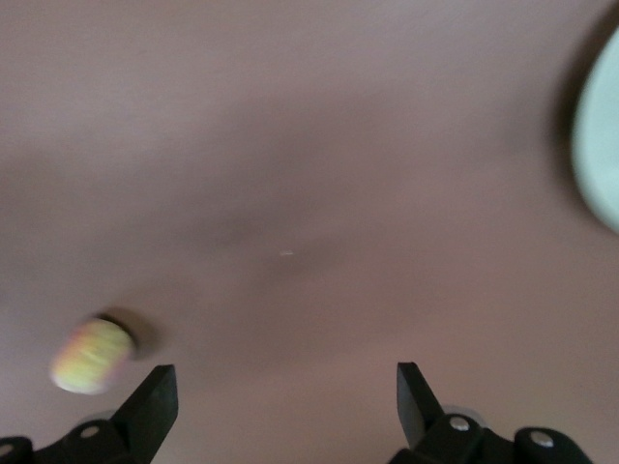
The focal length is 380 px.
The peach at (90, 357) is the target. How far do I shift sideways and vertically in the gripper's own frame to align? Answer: Left 21.2 centimeters, down 9.0 centimeters
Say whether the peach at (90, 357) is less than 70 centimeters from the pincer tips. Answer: Yes
